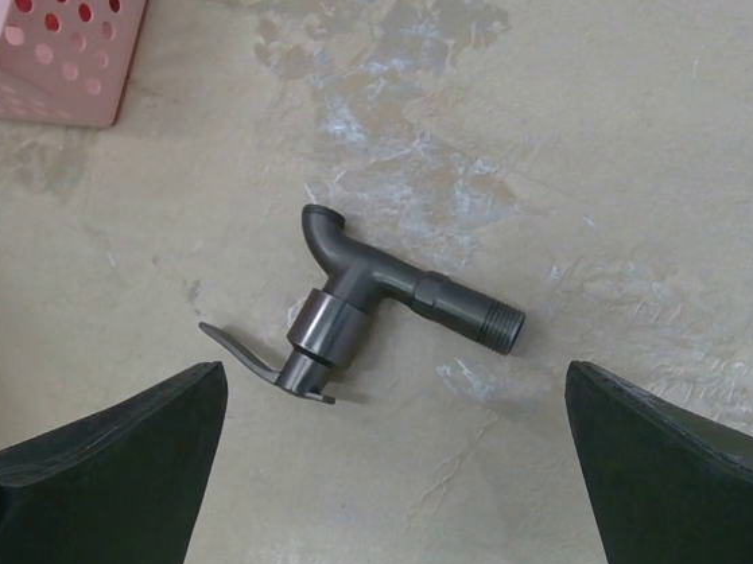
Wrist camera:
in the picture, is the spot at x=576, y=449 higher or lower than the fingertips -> lower
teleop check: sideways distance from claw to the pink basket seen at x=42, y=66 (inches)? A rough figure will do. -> 6 inches to the left
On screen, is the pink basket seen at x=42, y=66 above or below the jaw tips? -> above
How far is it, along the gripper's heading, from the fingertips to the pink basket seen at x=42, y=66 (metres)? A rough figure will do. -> 0.16 metres
